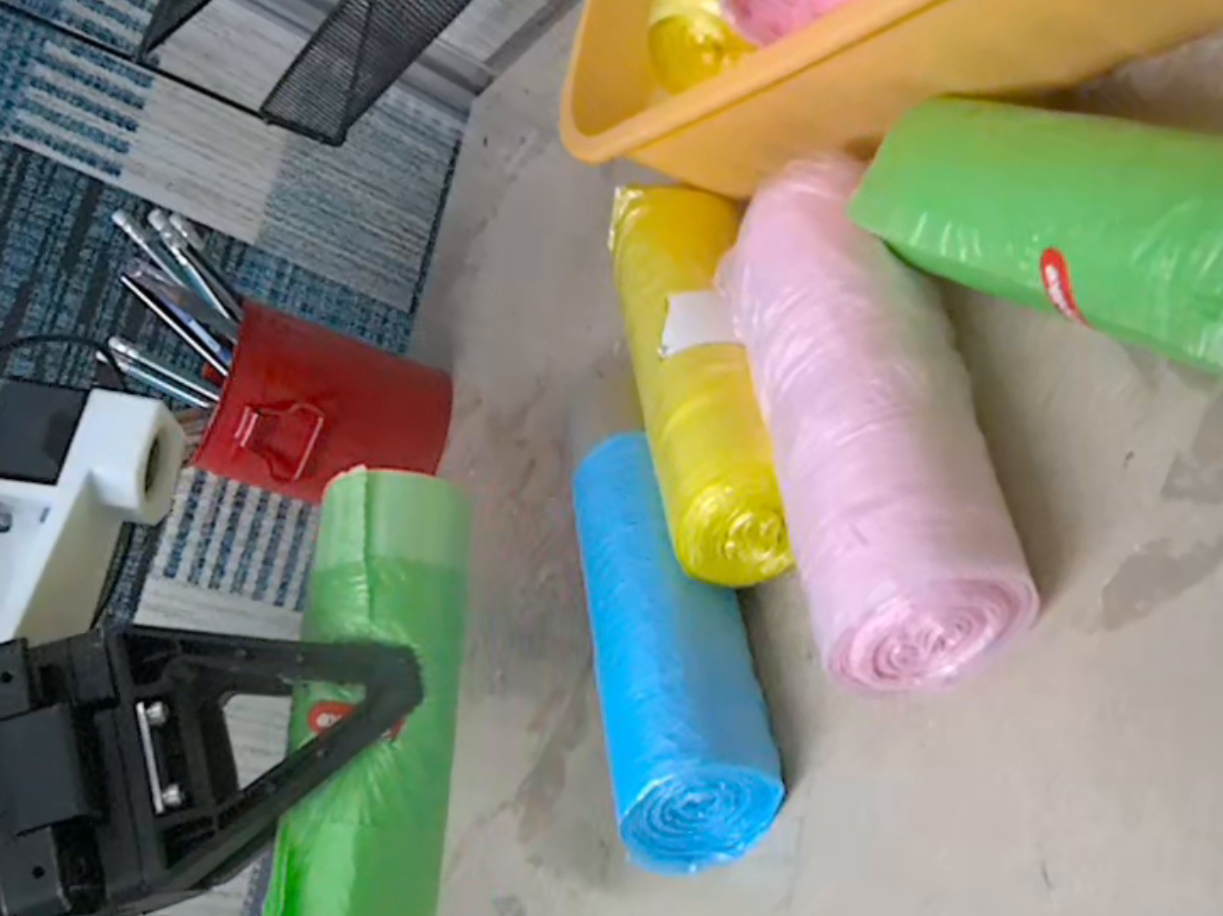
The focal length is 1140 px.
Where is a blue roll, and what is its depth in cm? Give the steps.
Position in the image: (690, 735)
Endpoints: (646, 438), (710, 864)
Span in pixels = √((710 − 646)² + (864 − 438)²) = 431 px
Actual span ≈ 12.7 cm
Depth = focal length × actual span ÷ span in pixels = 1140 × 12.7 ÷ 431 = 33.6 cm
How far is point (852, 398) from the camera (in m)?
0.278
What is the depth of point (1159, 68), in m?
0.283
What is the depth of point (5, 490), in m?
0.331
